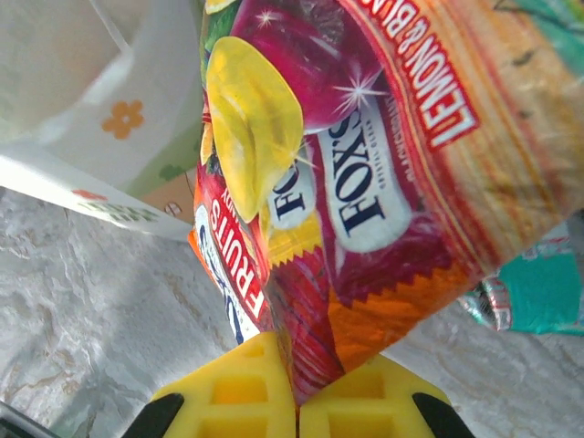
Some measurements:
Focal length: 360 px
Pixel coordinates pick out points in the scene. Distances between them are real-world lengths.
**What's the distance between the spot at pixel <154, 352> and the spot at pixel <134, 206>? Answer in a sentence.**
The direct distance between the spot at pixel <154, 352> and the spot at pixel <134, 206> works out to 0.209 m.

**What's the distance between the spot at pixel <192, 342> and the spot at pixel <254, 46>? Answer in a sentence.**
The direct distance between the spot at pixel <192, 342> and the spot at pixel <254, 46> works out to 0.380 m.

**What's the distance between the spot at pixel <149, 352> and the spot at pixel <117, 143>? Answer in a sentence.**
The direct distance between the spot at pixel <149, 352> and the spot at pixel <117, 143> works out to 0.291 m.

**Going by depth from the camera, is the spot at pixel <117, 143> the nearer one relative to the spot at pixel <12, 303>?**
Yes

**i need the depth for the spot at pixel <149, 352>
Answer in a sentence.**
The camera sees the spot at pixel <149, 352> at a depth of 0.410 m.

